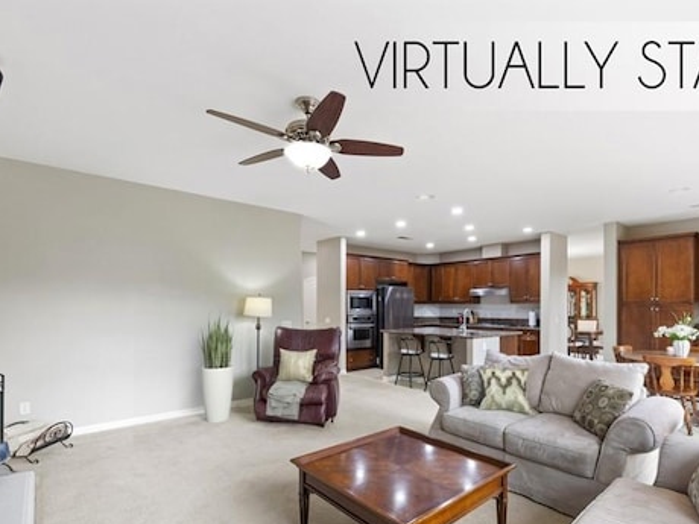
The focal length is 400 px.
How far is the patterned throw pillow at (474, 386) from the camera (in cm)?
332.6
